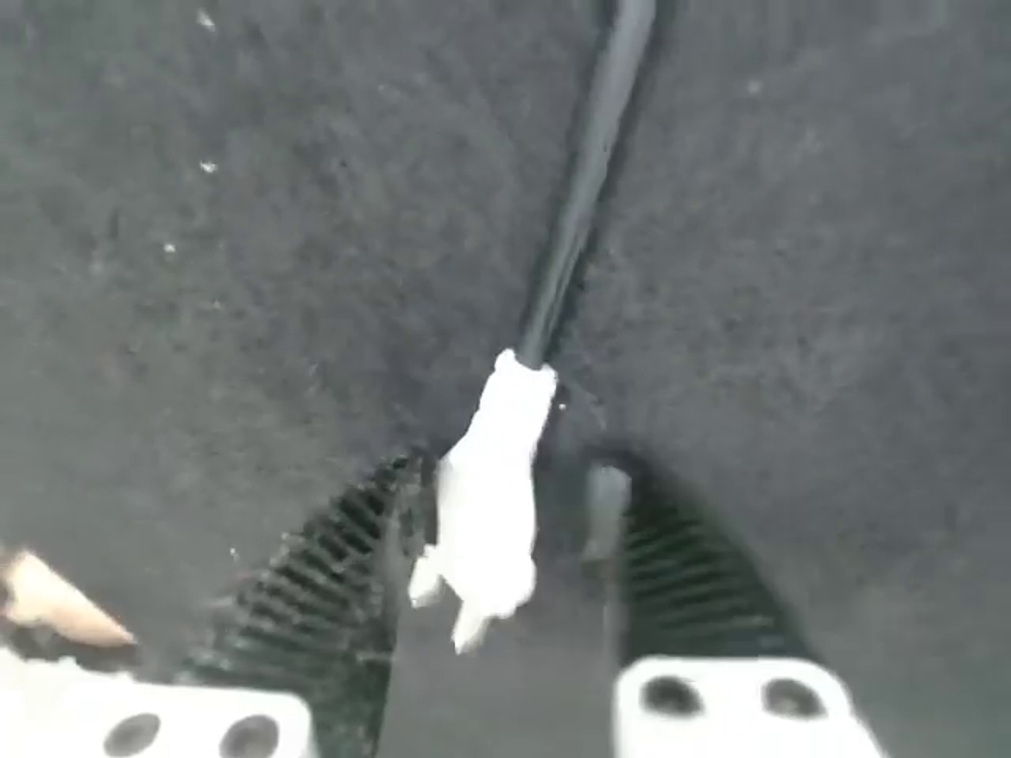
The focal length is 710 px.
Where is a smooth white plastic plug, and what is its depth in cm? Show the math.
Location: (482, 548)
Opposite edges: (438, 489), (534, 513)
Size in pixels = √((534 − 438)² + (513 − 489)²) = 99 px
Physical size ≈ 1.7 cm
Depth = focal length × physical size ÷ size in pixels = 710 × 1.7 ÷ 99 = 12.2 cm
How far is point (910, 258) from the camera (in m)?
0.090
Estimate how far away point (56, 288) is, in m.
0.122
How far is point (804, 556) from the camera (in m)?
0.120
